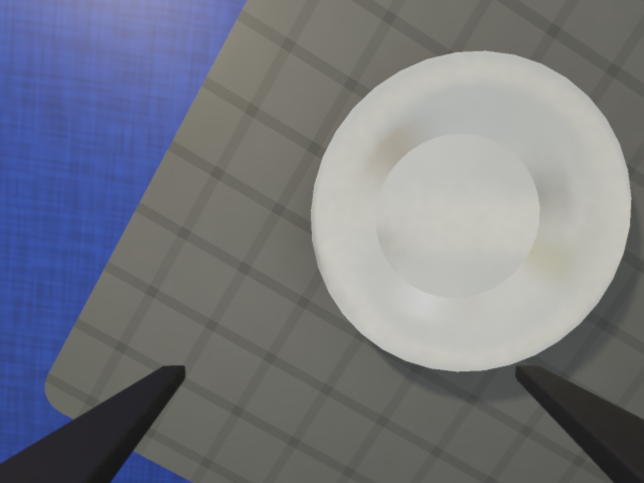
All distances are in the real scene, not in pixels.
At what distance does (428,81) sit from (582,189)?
0.326 feet

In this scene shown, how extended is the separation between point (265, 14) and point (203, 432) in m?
0.242

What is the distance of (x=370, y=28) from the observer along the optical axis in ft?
0.611

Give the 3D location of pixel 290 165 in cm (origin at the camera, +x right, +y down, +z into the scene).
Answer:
(-1.8, -4.2, 19.5)

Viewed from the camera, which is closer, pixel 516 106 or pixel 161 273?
pixel 516 106

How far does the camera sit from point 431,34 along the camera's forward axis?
18.7 cm

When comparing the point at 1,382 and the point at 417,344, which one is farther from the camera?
the point at 1,382

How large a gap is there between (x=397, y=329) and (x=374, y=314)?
0.015 meters

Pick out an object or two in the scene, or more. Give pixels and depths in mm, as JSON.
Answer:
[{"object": "plate", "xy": [471, 211], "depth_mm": 194}]

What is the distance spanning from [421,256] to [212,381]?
14.3 cm

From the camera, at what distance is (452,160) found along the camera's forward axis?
190 mm

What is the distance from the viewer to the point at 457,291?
0.199m

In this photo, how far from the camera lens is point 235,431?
0.213 m

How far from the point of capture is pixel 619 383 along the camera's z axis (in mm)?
209

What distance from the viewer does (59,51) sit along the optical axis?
0.188 m

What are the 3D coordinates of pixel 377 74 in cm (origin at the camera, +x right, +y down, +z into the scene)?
(3.0, -9.0, 18.9)

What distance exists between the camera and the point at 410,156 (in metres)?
0.190

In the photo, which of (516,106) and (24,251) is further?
(24,251)
